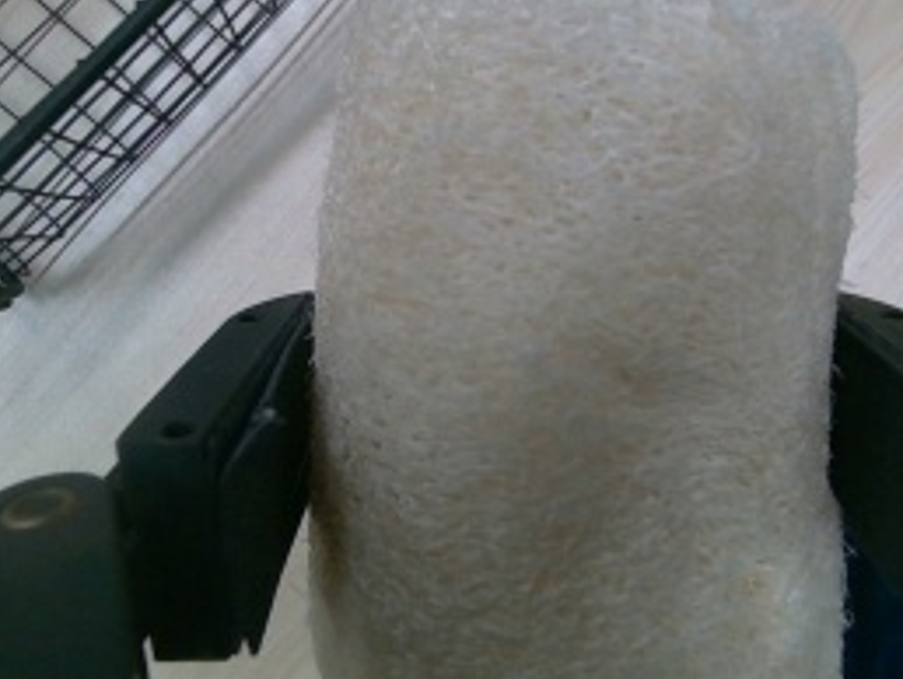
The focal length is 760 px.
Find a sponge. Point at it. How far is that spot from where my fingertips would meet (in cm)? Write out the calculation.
Where the fingertips would meet: at (555, 344), depth ≈ 11.4 cm
Sponge: at (586, 362), depth ≈ 7.1 cm
Forward = object depth - fingertip depth = 7.1 - 11.4 = -4.3 cm
Right of the fingertips ≈ -0.1 cm
Down from the fingertips ≈ -0.1 cm
Distance = √(forward² + right² + down²) = √((-4.3)² + (-0.1)² + (-0.1)²) = 4.3 cm
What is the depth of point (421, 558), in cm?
7.6
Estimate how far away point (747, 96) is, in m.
0.07
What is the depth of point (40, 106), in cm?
11.9
